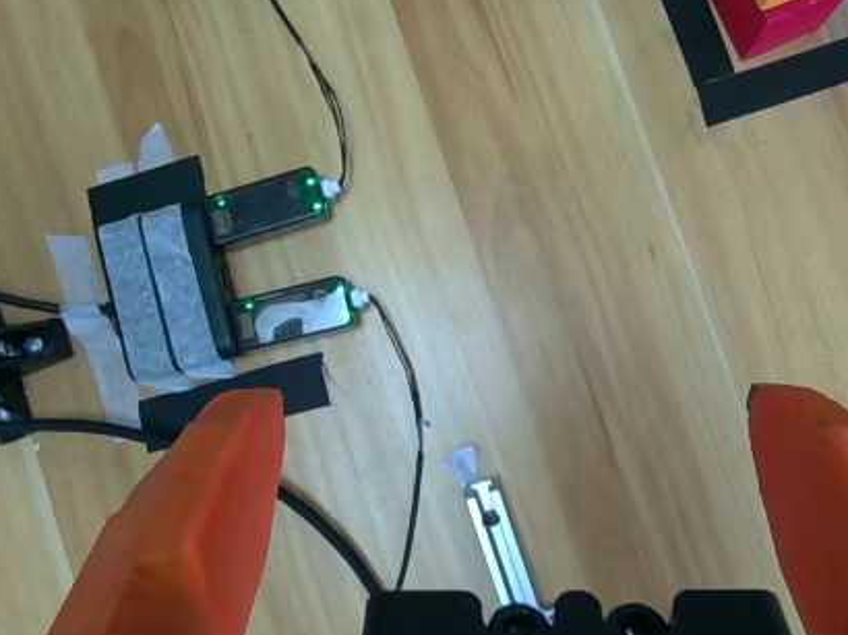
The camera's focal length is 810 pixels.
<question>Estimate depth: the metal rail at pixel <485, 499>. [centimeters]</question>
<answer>~36.3 cm</answer>
